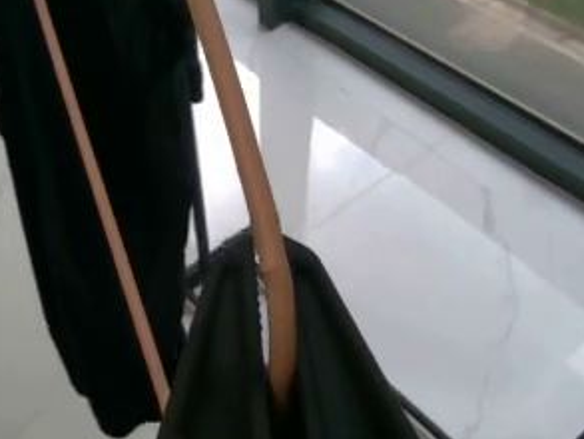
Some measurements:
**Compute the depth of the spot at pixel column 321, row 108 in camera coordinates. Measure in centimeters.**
173.7 cm

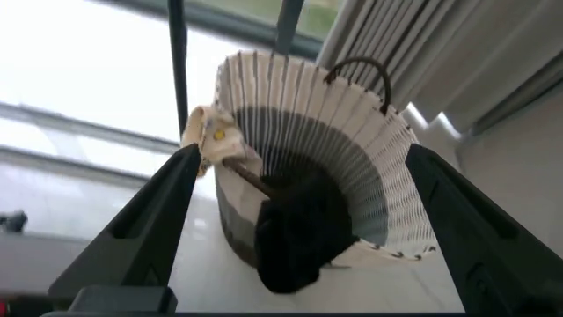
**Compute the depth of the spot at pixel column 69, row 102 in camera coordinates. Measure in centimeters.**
96.7 cm

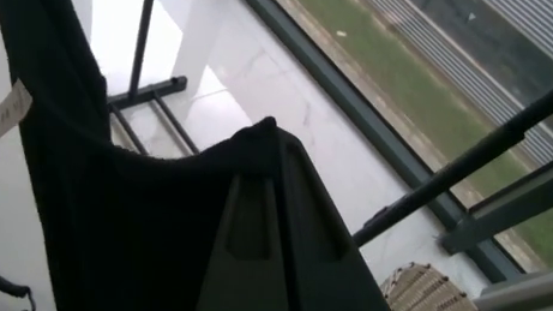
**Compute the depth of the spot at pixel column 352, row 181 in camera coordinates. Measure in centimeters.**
144.7 cm

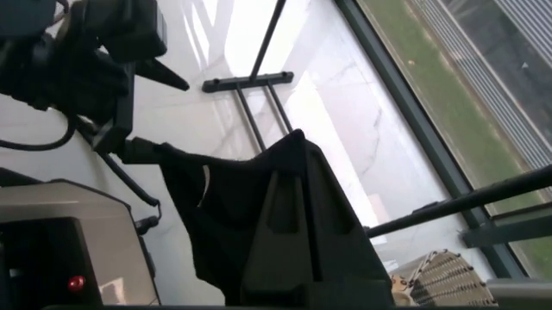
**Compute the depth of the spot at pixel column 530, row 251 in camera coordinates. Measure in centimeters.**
109.8 cm

